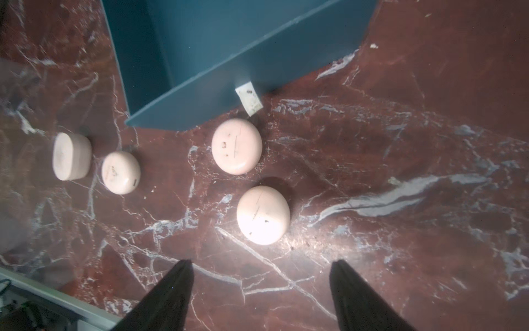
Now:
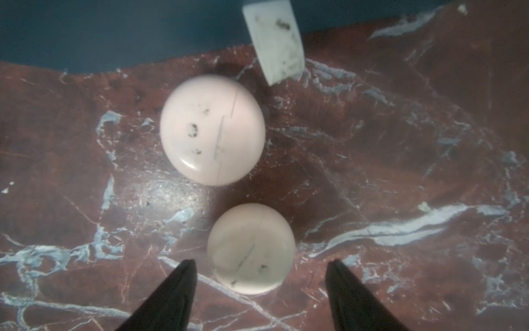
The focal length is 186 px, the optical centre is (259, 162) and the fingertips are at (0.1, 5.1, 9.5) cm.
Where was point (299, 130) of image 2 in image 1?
[284, 138]
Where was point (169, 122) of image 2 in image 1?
[214, 143]
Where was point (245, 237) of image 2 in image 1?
[253, 201]
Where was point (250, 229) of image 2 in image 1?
[255, 196]
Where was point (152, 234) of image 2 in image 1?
[211, 212]
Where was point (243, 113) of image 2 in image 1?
[246, 132]
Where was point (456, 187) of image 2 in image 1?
[419, 162]
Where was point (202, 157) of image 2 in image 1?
[229, 157]
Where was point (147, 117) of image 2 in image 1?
[208, 146]
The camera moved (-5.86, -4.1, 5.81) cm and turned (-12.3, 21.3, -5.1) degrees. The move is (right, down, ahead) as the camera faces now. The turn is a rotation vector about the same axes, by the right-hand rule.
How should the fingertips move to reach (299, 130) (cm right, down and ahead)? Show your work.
Match in image 1: (284, 138)
Lens distortion: small
With the camera's turn undone = (284, 138) rotated by (12.3, -21.3, 5.1) degrees = (217, 94)
Parallax in x = 217 - 299 = -82 px
Pixels from centre = 217 - 259 = -42 px
Depth = (focal length * move right - pixels from centre * move ahead) / parallax = (186 * (-5.86) - (-42) * 5.81) / (-82) = (-1089.96 - (-244.02)) / (-82) = -845.94 / (-82) = 10.3 cm
Right of the camera = (x - centre x) * depth / focal length = (299 - 259) * 10.3 / 186 = 2.2 cm
Down from the camera = (y - centre y) * depth / focal length = (130 - 162) * 10.3 / 186 = -1.8 cm
From the fingertips = (right, down, depth) - fingertips = (2.2, -1.8, 10.3) - (0.1, 5.1, 9.5) = (2.1, -6.9, 0.8) cm
Would closing now pinch that exact spot? no
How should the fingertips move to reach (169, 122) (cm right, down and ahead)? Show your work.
Match in image 1: (214, 143)
Lens distortion: small
With the camera's turn undone = (214, 143) rotated by (12.3, -21.3, 5.1) degrees = (128, 84)
Parallax in x = 128 - 169 = -41 px
Pixels from centre = 128 - 259 = -131 px
Depth = (focal length * move right - pixels from centre * move ahead) / parallax = (186 * (-5.86) - (-131) * 5.81) / (-41) = (-1089.96 - (-761.11)) / (-41) = -328.85 / (-41) = 8.0 cm
Right of the camera = (x - centre x) * depth / focal length = (169 - 259) * 8.0 / 186 = -3.9 cm
Down from the camera = (y - centre y) * depth / focal length = (122 - 162) * 8.0 / 186 = -1.7 cm
From the fingertips = (right, down, depth) - fingertips = (-3.9, -1.7, 8.0) - (0.1, 5.1, 9.5) = (-4.0, -6.8, -1.5) cm
Would closing now pinch that exact spot? no
